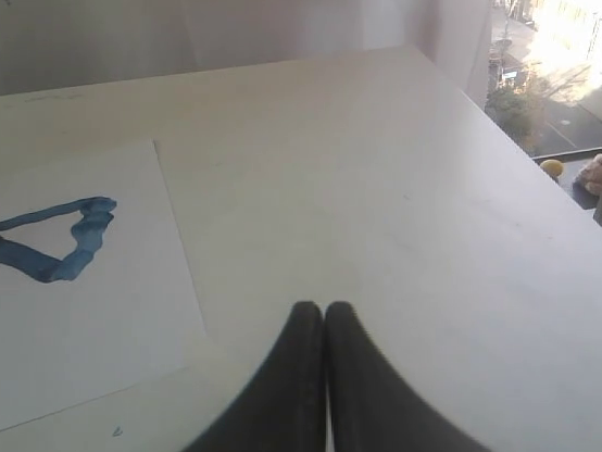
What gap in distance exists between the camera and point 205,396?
12.01 inches

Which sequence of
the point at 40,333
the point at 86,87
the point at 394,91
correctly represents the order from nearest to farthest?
the point at 40,333 → the point at 394,91 → the point at 86,87

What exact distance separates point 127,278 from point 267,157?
7.28 inches

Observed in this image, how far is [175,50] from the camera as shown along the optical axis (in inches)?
30.16

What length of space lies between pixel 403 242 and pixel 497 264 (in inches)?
2.62

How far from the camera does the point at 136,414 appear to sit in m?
0.300

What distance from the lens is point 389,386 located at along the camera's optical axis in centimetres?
8.3

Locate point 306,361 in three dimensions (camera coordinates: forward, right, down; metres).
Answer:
(0.092, 0.001, 0.023)

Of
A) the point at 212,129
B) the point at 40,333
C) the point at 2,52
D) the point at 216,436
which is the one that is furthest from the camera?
the point at 2,52

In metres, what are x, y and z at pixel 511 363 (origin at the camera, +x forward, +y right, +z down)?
(0.307, 0.119, 0.078)

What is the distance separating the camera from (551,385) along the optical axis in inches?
11.57

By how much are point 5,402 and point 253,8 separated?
603 mm

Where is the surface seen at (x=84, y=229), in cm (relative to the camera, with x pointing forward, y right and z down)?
(43.8, -17.4, 0.3)

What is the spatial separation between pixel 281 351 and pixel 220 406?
0.220 meters

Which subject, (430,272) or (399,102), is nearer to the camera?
(430,272)

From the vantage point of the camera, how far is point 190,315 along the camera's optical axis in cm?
35.4

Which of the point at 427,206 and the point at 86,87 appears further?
the point at 86,87

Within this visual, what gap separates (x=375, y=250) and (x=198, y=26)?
509 millimetres

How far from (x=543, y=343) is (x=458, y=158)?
8.45 inches

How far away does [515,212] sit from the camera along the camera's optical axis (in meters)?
0.416

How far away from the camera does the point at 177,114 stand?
602mm

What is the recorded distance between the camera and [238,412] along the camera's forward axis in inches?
3.09

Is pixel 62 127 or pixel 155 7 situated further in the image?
pixel 155 7
